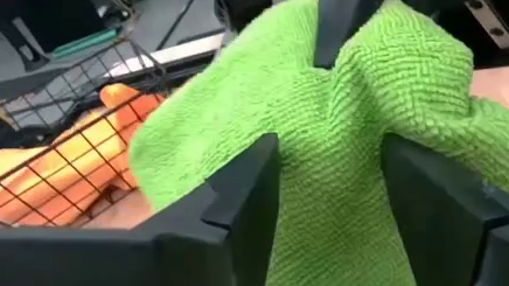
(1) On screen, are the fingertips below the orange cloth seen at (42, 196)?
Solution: No
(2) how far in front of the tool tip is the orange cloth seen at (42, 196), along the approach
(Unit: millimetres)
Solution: 257 mm
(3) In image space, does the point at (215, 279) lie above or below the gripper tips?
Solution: Below
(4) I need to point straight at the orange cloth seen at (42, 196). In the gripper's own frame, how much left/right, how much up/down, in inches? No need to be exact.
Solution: Left by 12 in; down by 8 in
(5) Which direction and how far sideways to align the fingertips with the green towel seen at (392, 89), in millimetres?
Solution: Right by 15 mm
